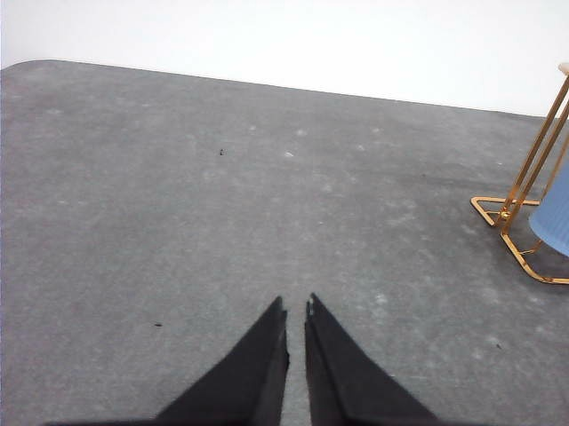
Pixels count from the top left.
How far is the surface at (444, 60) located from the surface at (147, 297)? 61.9cm
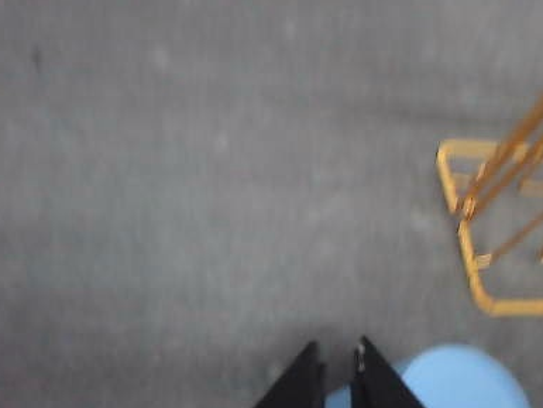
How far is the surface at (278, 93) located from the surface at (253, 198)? 9.2cm
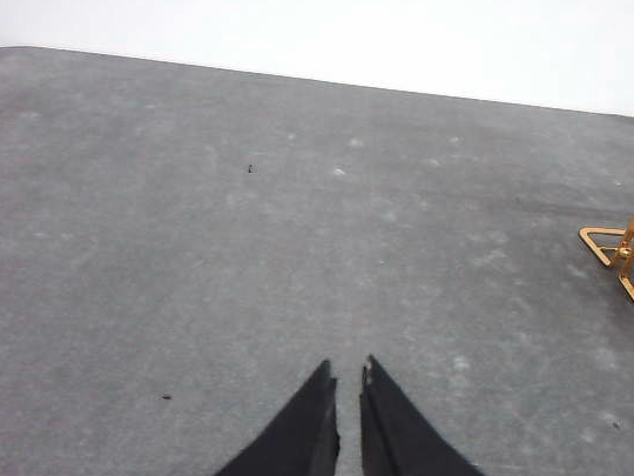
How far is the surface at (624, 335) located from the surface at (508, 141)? 31.7cm
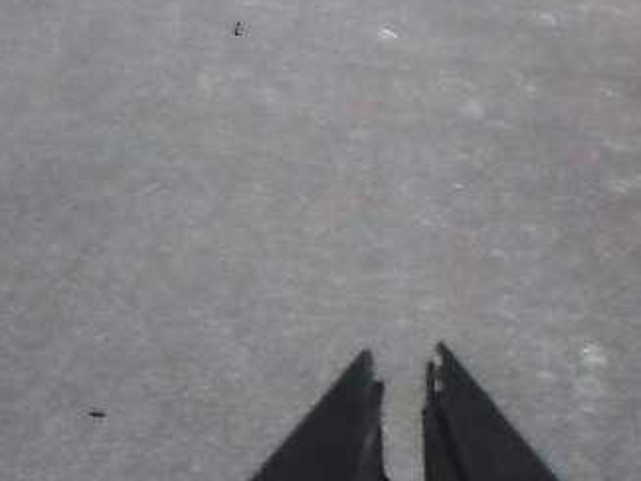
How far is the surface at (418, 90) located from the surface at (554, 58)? 9.0cm
